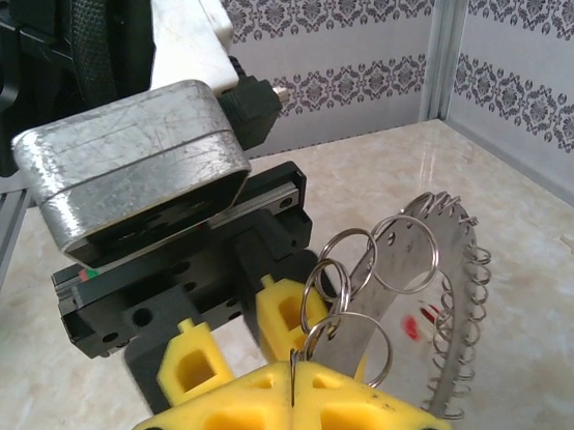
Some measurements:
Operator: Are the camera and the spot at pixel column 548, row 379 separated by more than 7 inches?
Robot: yes
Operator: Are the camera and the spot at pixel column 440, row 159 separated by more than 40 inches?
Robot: no
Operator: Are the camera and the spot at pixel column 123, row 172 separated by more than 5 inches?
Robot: no
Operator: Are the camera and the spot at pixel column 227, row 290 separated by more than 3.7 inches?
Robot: yes
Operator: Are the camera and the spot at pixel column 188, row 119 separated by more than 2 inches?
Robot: yes
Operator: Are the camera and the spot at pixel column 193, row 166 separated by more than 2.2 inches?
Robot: yes
